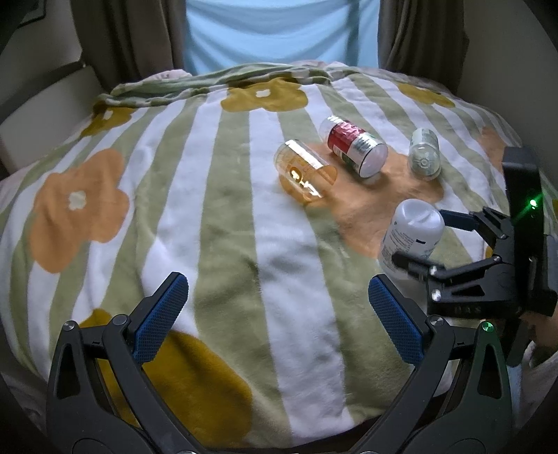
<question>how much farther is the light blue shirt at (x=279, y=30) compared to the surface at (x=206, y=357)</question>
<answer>That's about 26 inches.</answer>
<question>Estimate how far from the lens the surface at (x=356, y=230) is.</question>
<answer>Its depth is about 10 inches.</answer>
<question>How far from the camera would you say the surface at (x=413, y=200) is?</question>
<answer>8 inches.</answer>
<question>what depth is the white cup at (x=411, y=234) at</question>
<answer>Looks like 7 inches.</answer>
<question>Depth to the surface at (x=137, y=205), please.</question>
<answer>It's roughly 11 inches from the lens.</answer>
